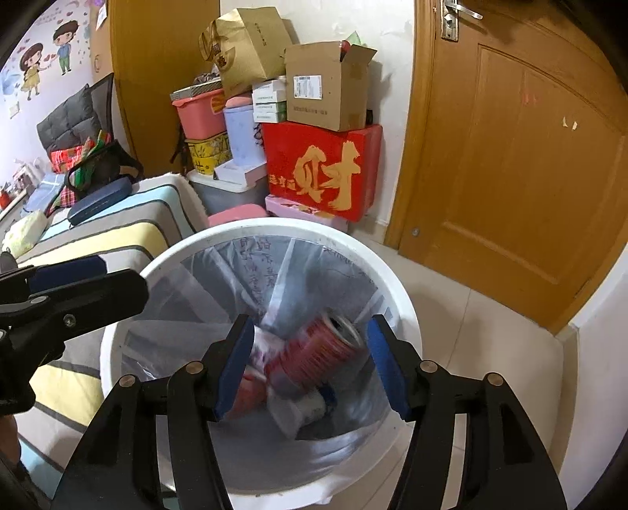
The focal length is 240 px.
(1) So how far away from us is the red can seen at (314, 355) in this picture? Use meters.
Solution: 0.196 meters.
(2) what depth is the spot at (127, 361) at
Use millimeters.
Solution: 140 millimeters, roughly.
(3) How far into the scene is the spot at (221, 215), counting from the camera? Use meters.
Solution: That's 0.852 meters.
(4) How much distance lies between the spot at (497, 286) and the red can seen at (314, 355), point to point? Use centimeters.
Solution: ~86.1 centimeters
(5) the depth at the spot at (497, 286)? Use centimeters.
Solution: The camera is 69.5 centimeters from the spot at (497, 286).
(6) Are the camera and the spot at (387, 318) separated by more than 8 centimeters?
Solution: yes
